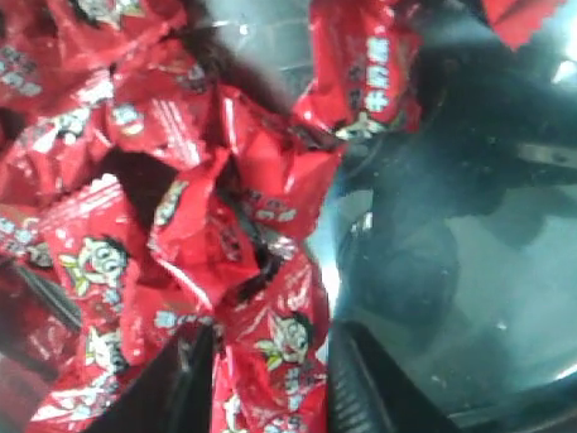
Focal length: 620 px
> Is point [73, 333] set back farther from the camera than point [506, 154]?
Yes.
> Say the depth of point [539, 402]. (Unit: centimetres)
15.4 cm.
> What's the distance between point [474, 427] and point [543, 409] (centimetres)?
1.8 cm.
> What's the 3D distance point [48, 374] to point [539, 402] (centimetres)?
13.0 cm.
